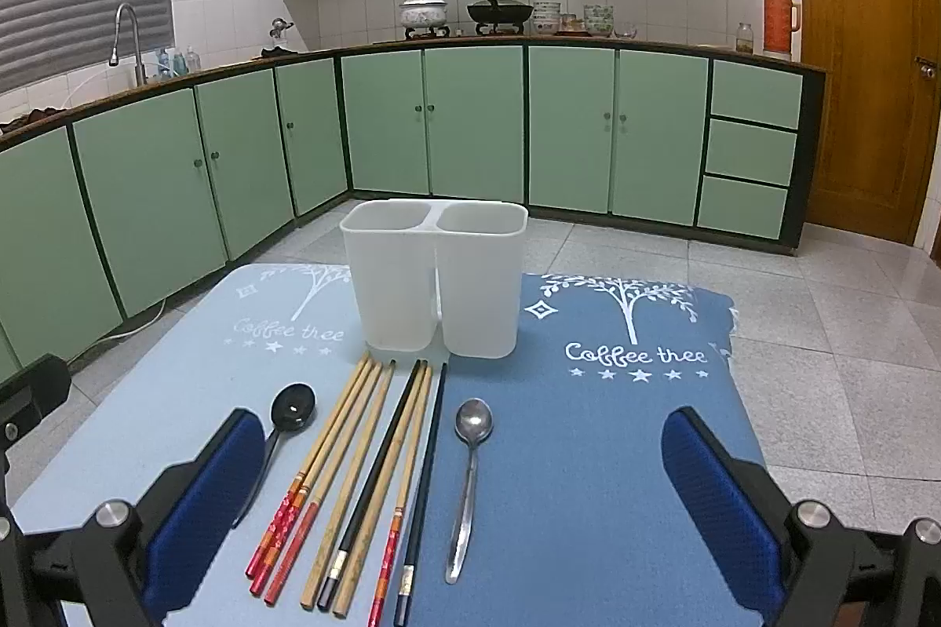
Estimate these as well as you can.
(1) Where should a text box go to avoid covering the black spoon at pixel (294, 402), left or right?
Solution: right
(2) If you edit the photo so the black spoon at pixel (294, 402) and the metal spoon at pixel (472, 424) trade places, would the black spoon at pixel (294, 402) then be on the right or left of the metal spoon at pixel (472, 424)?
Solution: right
